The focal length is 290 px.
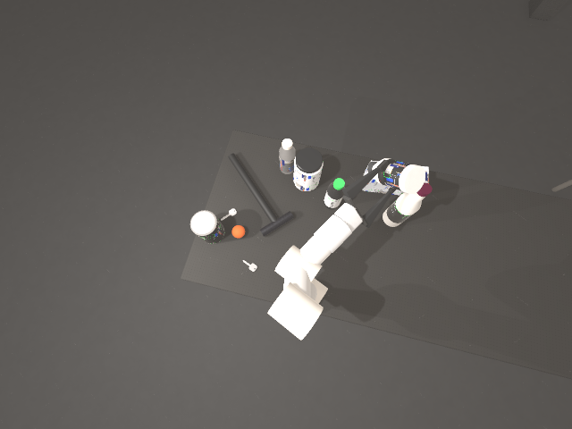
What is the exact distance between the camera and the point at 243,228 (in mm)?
863

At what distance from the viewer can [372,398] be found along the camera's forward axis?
1489mm

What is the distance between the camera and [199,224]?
0.782 m

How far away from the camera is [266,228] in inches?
34.03

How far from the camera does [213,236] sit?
31.85 inches

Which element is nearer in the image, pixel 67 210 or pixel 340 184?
pixel 340 184

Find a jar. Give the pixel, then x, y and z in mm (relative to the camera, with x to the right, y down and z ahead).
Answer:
(307,169), at (61, -126, 799)

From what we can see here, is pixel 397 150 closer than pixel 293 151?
No

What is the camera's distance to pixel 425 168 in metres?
0.851

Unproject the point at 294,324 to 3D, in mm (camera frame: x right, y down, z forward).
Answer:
(14, 182, 469)

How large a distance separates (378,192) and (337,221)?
1.336 ft

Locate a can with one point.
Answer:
[207,227]

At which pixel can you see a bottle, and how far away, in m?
(405, 206), 0.753 m

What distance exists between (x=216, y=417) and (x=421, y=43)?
2.899 metres

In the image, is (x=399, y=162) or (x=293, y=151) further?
(x=293, y=151)

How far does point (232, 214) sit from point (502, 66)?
2491 mm

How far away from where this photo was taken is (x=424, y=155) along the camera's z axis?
1939 mm

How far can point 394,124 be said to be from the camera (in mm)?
2017

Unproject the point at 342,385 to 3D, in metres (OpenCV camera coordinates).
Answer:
(0.300, 0.905, 1.508)

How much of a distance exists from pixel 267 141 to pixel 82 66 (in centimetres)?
212.6
